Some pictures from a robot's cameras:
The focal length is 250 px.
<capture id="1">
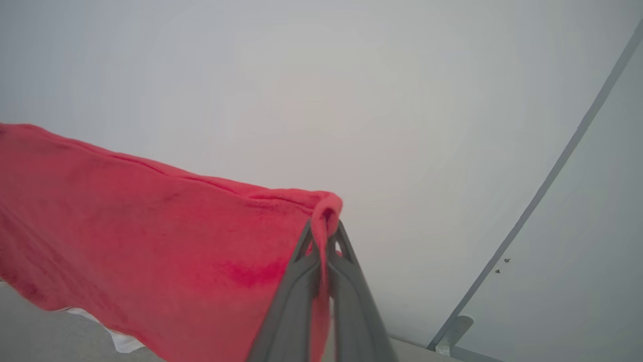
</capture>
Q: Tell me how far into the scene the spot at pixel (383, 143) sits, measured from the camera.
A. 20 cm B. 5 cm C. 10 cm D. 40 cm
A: D. 40 cm
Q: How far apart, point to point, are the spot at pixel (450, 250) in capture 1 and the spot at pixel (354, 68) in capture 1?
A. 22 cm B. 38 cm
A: B. 38 cm
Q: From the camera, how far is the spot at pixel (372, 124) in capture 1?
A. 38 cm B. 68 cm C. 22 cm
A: A. 38 cm
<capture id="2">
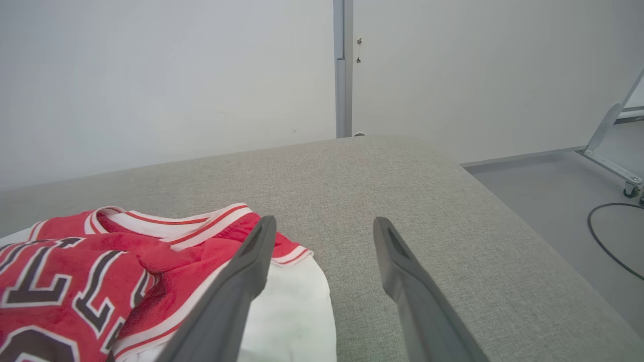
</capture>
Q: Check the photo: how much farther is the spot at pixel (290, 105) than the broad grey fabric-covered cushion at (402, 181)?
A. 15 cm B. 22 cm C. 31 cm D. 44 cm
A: B. 22 cm
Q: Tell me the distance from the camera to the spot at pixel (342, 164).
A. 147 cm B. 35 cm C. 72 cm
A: B. 35 cm
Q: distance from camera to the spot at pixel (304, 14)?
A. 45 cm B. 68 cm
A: A. 45 cm
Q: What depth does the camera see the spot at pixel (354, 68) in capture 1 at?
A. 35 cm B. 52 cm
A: A. 35 cm
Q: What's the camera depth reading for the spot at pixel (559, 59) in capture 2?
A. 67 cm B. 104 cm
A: A. 67 cm
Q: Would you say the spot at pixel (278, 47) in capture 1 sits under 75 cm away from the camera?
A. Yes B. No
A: A. Yes
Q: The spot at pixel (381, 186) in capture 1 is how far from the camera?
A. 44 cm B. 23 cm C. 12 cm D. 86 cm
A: A. 44 cm
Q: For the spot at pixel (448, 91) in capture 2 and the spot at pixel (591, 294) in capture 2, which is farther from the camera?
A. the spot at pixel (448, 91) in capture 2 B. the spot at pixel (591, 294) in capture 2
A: A. the spot at pixel (448, 91) in capture 2
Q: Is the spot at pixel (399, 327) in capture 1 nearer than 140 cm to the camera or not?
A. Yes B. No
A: A. Yes
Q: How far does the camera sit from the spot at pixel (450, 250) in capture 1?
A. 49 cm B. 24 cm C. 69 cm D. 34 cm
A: A. 49 cm
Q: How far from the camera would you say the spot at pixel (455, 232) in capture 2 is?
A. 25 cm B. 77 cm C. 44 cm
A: A. 25 cm
